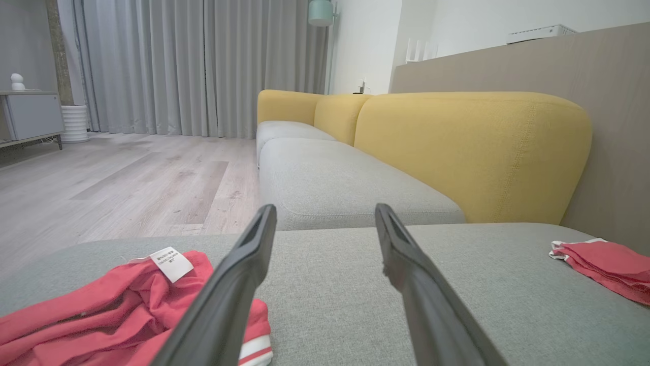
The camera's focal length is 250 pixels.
- Along the viewing direction, how far away is point (548, 164)? Round it.
- 65 centimeters.
- Note to self: check how much farther point (99, 211) is from the camera than point (581, 48). Round it.
- 43 centimeters.
- Nearer to camera: point (455, 165), or point (379, 197)?
- Point (379, 197).
